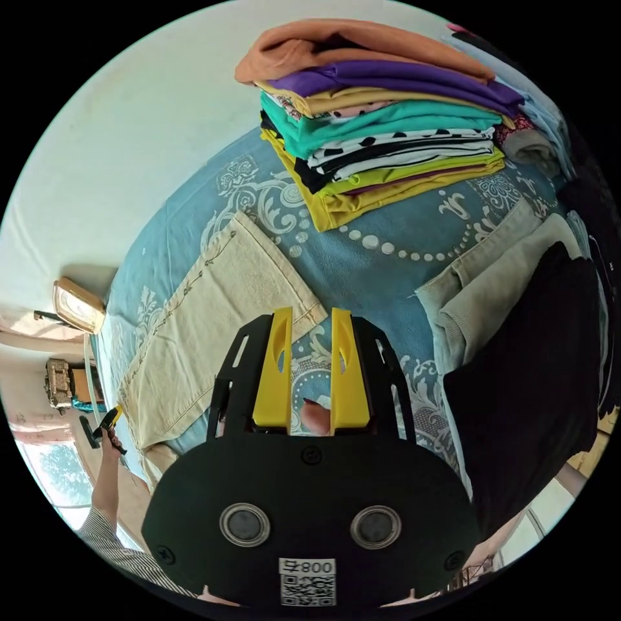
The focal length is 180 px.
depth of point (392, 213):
17.8 centimeters.
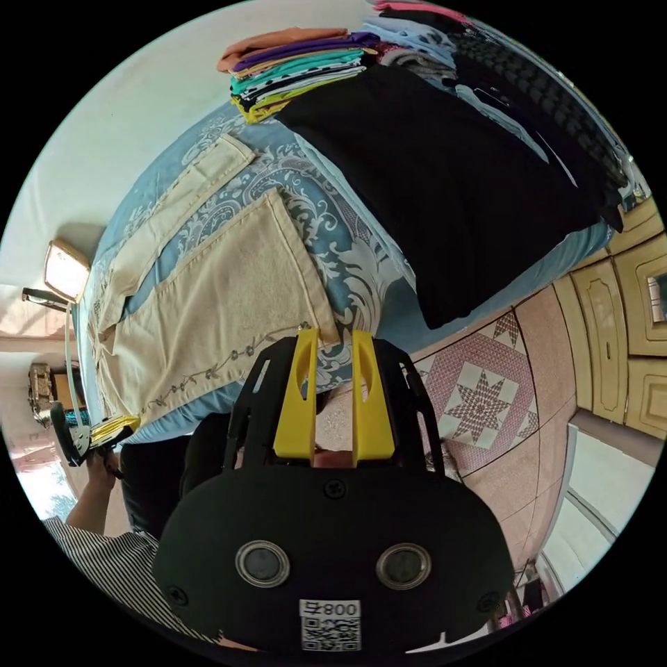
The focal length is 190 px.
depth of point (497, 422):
56.6 centimeters.
